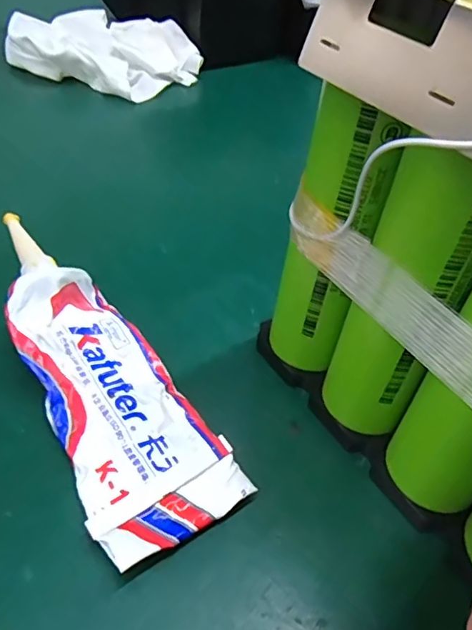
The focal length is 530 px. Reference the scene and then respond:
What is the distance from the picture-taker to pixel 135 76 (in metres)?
0.403

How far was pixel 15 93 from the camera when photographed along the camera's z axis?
15.58 inches

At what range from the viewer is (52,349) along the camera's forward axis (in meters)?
0.197

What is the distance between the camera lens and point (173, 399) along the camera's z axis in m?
0.193

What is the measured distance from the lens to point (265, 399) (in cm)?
20.6

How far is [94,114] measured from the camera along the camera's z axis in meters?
0.391

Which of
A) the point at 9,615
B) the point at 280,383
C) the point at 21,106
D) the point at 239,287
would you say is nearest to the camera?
the point at 9,615

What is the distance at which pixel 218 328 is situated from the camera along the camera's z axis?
0.751ft

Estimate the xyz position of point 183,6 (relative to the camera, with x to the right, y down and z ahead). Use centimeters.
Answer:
(-4.2, -25.0, 43.2)

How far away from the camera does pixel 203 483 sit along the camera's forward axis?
170mm

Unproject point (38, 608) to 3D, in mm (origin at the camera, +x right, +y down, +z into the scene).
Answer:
(-54, 81, 147)

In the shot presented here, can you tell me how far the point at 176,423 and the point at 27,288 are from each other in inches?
3.00

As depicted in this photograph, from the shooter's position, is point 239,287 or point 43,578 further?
point 239,287

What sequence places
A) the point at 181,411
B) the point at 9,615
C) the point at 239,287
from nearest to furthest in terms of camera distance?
the point at 9,615, the point at 181,411, the point at 239,287

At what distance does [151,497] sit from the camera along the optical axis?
16.7 cm

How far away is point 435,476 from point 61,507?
4.85 inches

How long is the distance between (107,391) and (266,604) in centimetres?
8.8

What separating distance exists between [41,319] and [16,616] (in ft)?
0.320

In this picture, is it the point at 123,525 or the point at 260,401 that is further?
the point at 260,401

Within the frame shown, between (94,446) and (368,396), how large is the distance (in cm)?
9.8

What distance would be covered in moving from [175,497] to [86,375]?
0.057 meters

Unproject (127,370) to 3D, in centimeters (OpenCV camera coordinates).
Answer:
(-4.0, 2.1, 19.8)

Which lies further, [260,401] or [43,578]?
[260,401]
